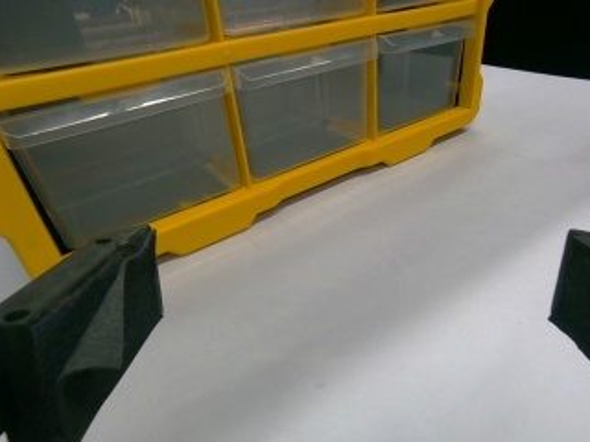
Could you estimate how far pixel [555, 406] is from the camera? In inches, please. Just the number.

6.0

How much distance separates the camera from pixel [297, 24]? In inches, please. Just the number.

10.2

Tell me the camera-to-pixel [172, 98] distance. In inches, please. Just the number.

8.6

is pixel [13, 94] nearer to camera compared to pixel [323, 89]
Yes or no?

yes

